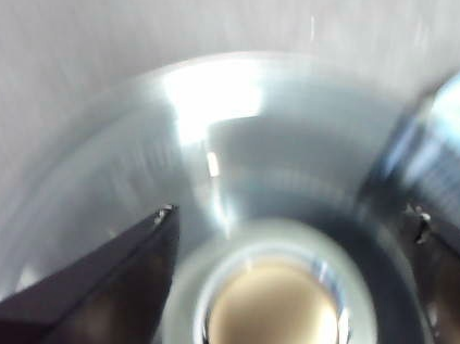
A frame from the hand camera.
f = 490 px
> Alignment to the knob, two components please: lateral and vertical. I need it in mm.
Left by 7 mm, down by 35 mm.
